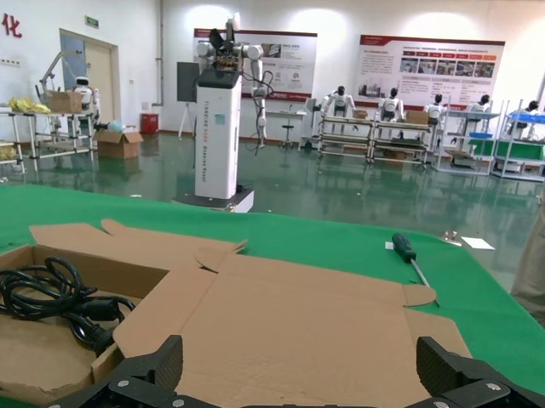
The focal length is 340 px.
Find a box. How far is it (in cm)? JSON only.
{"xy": [116, 144], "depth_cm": 509.5}
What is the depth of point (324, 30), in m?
6.05
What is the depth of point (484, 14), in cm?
561.6
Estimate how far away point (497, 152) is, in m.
5.37
